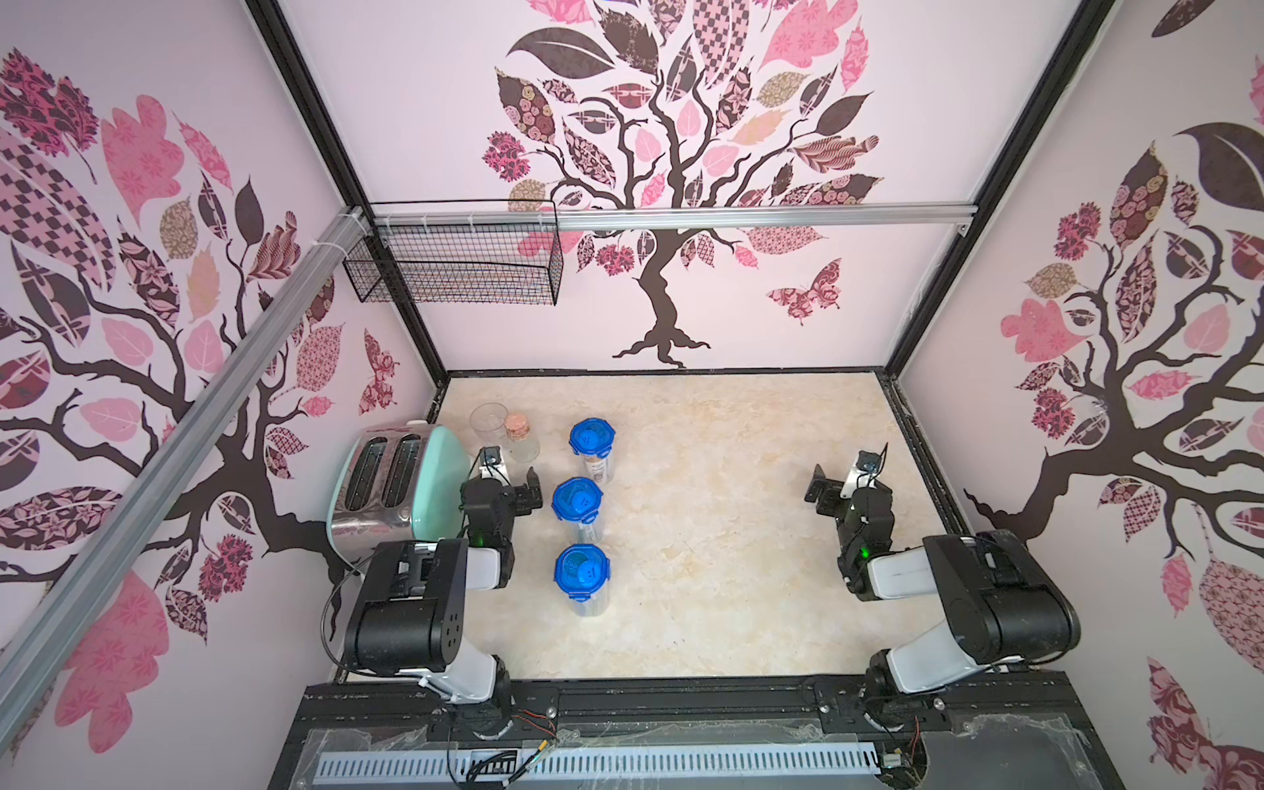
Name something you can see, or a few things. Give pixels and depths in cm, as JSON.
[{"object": "small bottle cork lid", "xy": [517, 426], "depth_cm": 99.1}, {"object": "black base frame", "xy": [804, 710], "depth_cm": 76.4}]
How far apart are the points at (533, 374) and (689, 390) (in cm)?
41.0
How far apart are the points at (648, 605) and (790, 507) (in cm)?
36.2
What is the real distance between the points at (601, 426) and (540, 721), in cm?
50.4
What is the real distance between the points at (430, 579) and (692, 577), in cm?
53.1
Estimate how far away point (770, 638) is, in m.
0.830
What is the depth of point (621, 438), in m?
1.113
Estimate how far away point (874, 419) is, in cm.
114.7
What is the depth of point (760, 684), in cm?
78.7
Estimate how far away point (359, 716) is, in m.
0.767
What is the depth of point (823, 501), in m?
0.859
